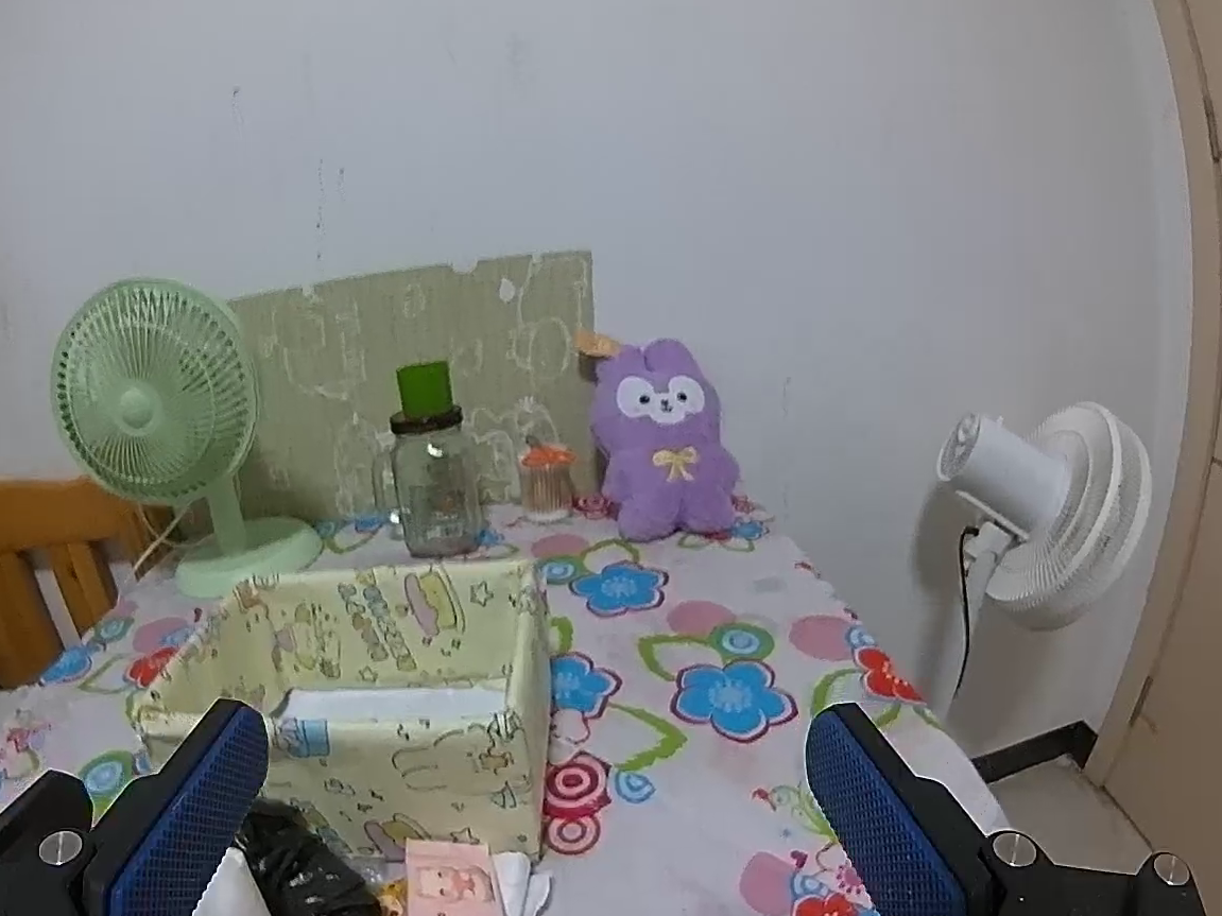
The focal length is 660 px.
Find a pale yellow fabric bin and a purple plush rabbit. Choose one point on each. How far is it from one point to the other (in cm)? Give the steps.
Pale yellow fabric bin: at (372, 676), depth ≈ 42.2 cm
Purple plush rabbit: at (664, 443), depth ≈ 62.8 cm
Difference across the image ≈ 29.7 cm
Depth difference = 62.8 − 42.2 = 20.6 cm
Total distance = √(difference across the image² + depth difference²) = √(29.7² + 20.6²) = 36.1 cm
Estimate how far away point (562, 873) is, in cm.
28.8
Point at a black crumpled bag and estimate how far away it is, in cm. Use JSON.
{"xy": [313, 888], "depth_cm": 22.5}
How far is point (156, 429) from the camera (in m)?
0.50
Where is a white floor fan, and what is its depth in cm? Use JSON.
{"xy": [1046, 517], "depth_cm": 58.8}
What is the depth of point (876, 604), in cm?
85.3
